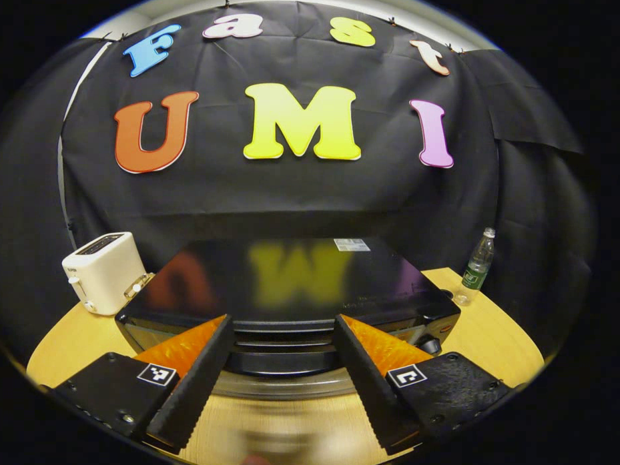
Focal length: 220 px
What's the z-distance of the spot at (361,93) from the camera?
0.53 m
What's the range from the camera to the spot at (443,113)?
0.53 m
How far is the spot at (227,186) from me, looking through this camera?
0.54 m
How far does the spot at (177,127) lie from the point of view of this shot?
0.46 m
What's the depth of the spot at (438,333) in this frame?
0.15 m
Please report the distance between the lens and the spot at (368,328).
0.12 m
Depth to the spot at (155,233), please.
0.51 m
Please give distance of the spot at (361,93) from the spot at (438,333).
0.71 m
